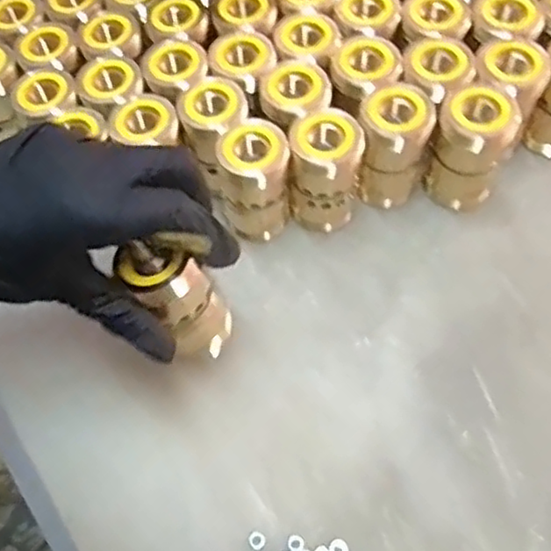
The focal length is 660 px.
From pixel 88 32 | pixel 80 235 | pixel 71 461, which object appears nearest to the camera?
pixel 80 235

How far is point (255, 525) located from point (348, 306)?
138 millimetres

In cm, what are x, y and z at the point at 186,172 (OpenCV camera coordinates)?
(-4.1, -4.7, 29.8)

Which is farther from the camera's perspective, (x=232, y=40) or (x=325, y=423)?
(x=232, y=40)

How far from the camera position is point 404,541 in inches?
13.20

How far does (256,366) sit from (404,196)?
0.145m

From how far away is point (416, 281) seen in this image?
40.9 cm

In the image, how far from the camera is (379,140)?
15.30 inches

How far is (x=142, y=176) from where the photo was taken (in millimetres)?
278

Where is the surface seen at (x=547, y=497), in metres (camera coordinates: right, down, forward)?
(0.134, 0.110, 0.345)

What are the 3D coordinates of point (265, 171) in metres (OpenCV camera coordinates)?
(-0.006, -0.058, 0.366)

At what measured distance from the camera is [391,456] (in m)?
0.353

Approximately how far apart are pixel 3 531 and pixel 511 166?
590 millimetres

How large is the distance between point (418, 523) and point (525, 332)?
0.409 feet

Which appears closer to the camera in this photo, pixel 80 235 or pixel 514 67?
pixel 80 235

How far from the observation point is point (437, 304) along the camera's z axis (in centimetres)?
39.9

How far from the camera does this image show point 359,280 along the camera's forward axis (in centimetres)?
41.3

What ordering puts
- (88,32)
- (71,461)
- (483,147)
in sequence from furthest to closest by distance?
(88,32) → (483,147) → (71,461)

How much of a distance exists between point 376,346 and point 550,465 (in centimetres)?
10.5

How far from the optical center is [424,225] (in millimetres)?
430

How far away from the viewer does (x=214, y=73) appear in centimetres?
40.1
